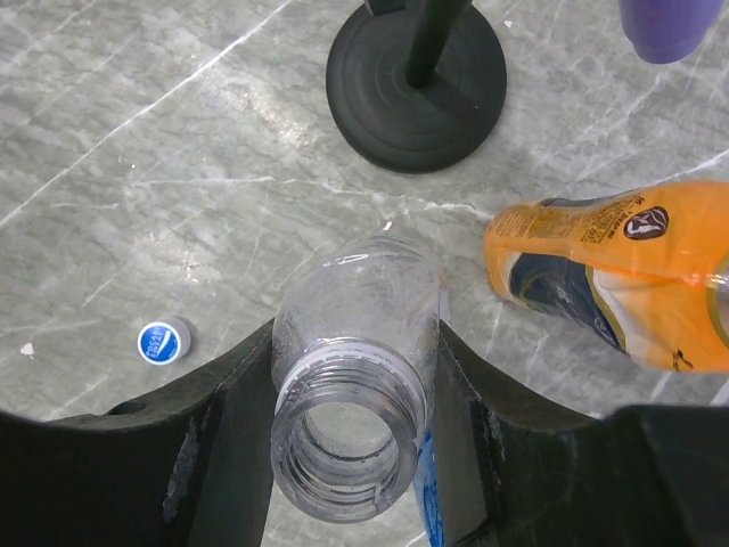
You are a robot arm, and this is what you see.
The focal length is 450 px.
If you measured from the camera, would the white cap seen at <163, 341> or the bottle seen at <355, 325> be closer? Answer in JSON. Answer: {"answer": "bottle"}
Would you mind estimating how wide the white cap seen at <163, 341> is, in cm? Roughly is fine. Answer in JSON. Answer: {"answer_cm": 3}
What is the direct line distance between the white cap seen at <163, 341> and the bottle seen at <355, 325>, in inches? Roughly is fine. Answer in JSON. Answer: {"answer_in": 8}
